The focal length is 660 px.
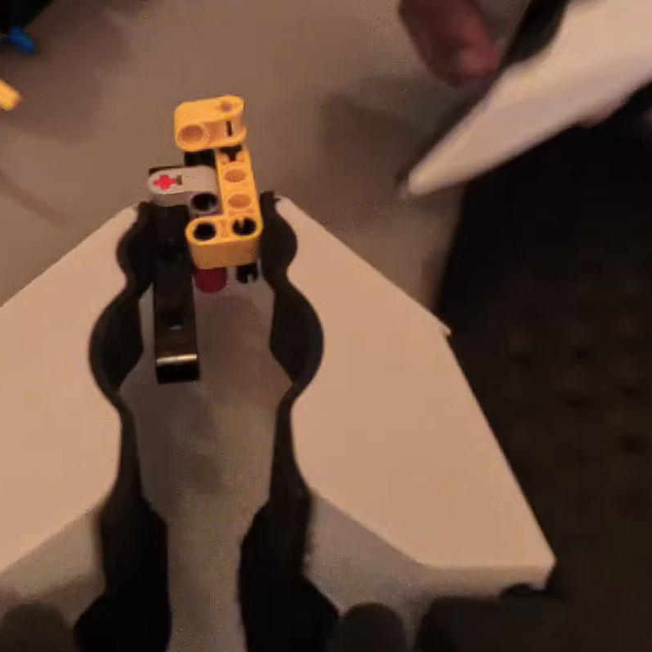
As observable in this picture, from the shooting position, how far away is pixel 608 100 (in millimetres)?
151

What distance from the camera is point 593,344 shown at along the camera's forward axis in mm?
262

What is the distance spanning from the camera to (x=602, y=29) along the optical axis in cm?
14.6

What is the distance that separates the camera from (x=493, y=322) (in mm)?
238
